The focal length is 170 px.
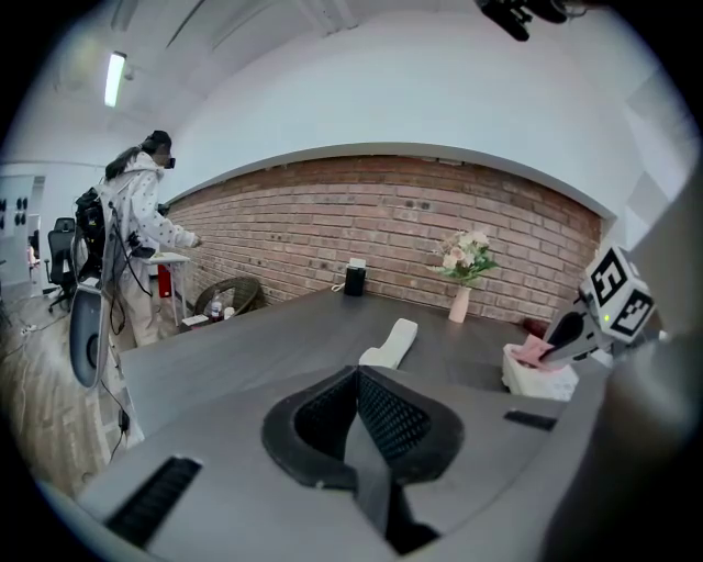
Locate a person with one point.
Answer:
(143, 198)

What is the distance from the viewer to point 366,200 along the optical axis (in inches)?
29.62

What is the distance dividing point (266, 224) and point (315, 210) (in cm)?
38.3

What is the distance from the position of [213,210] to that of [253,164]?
75.5 centimetres

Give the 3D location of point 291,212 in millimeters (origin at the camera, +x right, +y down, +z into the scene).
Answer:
(-369, -409, 896)

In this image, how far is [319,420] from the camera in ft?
0.220

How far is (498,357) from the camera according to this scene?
0.308 m

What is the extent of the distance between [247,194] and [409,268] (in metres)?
1.218

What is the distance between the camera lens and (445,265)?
1.529 ft

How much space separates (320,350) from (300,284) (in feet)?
2.269

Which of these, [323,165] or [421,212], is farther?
[323,165]

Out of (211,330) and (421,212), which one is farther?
(421,212)

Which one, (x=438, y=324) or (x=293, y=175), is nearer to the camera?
(x=438, y=324)

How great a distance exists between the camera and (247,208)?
1.019 meters

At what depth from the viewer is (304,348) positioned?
282mm

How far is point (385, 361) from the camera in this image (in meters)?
0.208

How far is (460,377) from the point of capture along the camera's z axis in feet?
0.796

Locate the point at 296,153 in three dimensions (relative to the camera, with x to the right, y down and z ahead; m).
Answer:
(-0.304, -0.672, 0.707)
